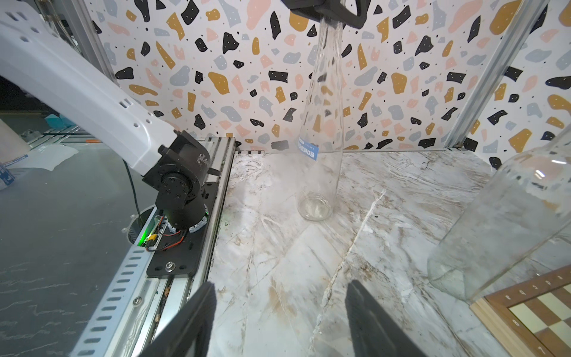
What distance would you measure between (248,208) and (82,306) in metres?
0.263

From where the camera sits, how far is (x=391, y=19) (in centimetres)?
48.3

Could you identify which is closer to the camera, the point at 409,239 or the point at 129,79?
the point at 409,239

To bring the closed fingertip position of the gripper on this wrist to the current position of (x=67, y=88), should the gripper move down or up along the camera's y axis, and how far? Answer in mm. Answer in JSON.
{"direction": "up", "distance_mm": 141}

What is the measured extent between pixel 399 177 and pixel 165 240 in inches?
20.44

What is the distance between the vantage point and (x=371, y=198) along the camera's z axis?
43.7 centimetres

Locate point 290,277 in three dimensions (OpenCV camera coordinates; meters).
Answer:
(0.014, 0.142, 0.303)

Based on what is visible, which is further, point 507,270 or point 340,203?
point 340,203

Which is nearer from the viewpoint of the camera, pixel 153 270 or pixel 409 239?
pixel 153 270

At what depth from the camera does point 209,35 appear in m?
0.479

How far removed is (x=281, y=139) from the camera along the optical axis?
638 millimetres

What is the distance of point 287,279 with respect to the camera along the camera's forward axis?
0.301 meters

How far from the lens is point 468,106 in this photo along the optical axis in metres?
0.597

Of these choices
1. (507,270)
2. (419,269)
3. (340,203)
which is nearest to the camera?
(507,270)

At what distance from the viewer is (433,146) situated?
686 mm

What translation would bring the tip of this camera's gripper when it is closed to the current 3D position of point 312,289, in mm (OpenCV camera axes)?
(45, 101, 195)

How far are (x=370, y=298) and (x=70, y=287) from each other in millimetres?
402

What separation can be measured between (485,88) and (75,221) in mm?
1016

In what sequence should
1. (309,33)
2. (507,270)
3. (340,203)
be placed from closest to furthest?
1. (507,270)
2. (340,203)
3. (309,33)

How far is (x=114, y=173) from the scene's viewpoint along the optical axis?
1.553 feet

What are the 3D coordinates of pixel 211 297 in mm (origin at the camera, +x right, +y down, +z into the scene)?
(-31, 50, 90)

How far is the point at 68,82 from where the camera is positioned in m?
0.215

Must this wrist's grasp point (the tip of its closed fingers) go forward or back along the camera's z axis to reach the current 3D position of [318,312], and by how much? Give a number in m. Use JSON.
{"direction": "forward", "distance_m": 0.173}

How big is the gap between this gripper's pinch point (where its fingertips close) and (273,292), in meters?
0.217

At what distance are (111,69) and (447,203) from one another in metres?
0.842

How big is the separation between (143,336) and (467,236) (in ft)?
1.363

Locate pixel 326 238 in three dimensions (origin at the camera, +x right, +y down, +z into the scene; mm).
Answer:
(80, 101, 357)
